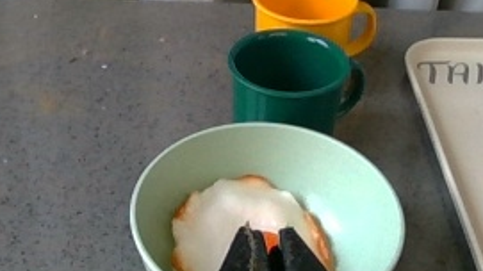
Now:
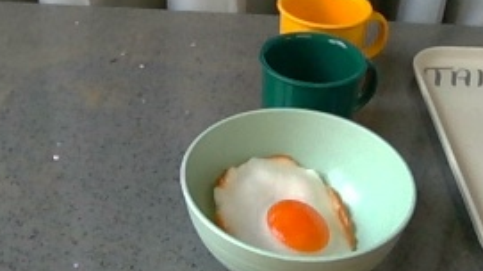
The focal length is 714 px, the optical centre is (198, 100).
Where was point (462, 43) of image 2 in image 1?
[460, 33]
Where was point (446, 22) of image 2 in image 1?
[442, 8]
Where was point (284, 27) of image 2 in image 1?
[259, 23]
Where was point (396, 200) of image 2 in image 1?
[382, 229]
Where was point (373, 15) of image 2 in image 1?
[359, 6]
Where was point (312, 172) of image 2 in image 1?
[288, 194]
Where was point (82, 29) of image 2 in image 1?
[41, 24]
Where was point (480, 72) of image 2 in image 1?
[479, 66]
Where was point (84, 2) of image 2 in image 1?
out of view
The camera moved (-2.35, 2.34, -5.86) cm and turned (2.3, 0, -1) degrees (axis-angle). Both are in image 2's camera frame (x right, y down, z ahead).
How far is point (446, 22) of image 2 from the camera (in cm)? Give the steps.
Same point in image 1: (442, 8)
Lens distortion: small
Without the rotation = (442, 8) rotated by (-2.3, 0, 1) degrees = (442, 41)
Disparity in y = 41 - 22 = 19 px
Pixels from centre = 41 - 100 = -59 px
Depth = (focal length · move down - pixels from centre · move ahead) / disparity = (714 · 2.34 - (-59) · (-5.86)) / 19 = (1670.76 - 345.74) / 19 = 1325.02 / 19 = 69.7 cm
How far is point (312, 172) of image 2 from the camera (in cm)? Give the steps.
Same point in image 1: (288, 194)
Lens distortion: small
Without the rotation = (288, 194) rotated by (-2.3, 0, 1) degrees = (287, 225)
Disparity in y = 225 - 172 = 53 px
Pixels from centre = 225 - 100 = 125 px
Depth = (focal length · move down - pixels from centre · move ahead) / disparity = (714 · 2.34 - 125 · (-5.86)) / 53 = (1670.76 - (-732.5)) / 53 = 2403.26 / 53 = 45.3 cm
